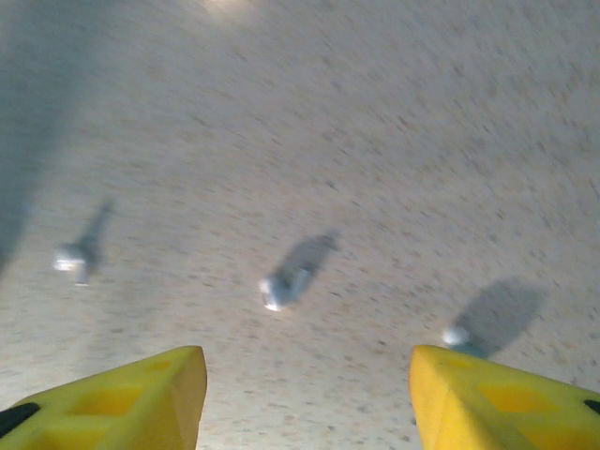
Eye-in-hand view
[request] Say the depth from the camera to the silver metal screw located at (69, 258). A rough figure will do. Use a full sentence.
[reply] From where the picture was taken, the silver metal screw located at (69, 258) is about 266 millimeters away.
